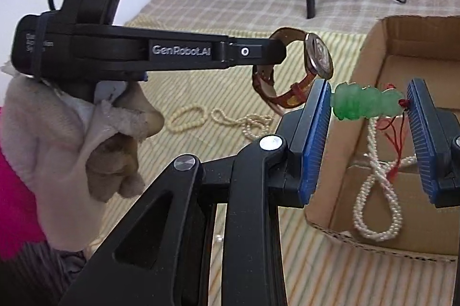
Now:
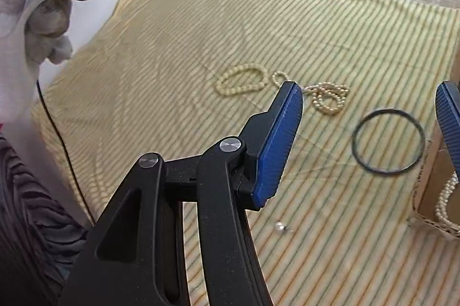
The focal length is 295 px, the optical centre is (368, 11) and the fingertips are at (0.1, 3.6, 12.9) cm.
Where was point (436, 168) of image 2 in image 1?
[346, 184]
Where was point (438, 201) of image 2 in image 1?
[353, 213]
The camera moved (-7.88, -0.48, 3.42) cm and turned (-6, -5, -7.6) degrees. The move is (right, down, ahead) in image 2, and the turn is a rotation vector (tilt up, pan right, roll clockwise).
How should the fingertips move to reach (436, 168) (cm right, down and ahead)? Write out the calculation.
Same point in image 1: (346, 184)
Lens distortion: too large to triangulate
Estimated depth ≈ 22.9 cm
Right of the camera ≈ 6.0 cm
Down from the camera ≈ 13.9 cm
From the fingertips = (right, down, depth) − fingertips = (6.0, 13.9, 22.9) − (0.1, 3.6, 12.9) = (5.9, 10.3, 10.0) cm
Would closing now pinch that exact spot? no
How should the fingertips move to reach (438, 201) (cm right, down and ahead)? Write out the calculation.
Same point in image 1: (353, 213)
Lens distortion: too large to triangulate
Estimated depth ≈ 20.2 cm
Right of the camera ≈ 5.8 cm
Down from the camera ≈ 15.7 cm
From the fingertips = (right, down, depth) − fingertips = (5.8, 15.7, 20.2) − (0.1, 3.6, 12.9) = (5.7, 12.1, 7.3) cm
Would closing now pinch that exact spot? no
